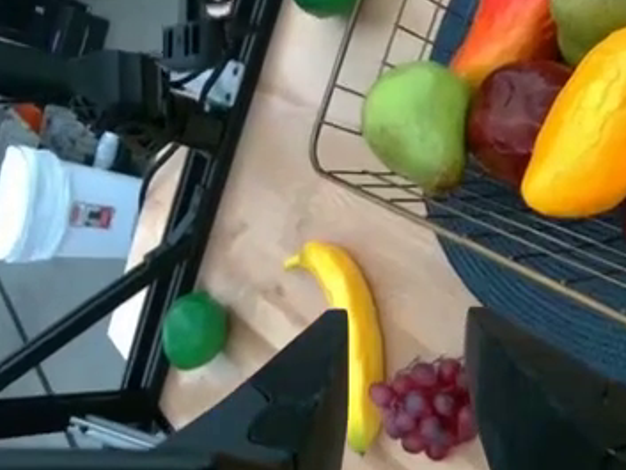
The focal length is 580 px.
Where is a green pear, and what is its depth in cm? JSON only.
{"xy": [415, 103], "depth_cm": 35.1}
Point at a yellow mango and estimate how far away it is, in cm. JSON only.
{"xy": [586, 172], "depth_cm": 26.6}
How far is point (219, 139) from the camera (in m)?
0.657
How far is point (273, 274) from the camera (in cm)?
59.8
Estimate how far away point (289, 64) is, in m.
0.619
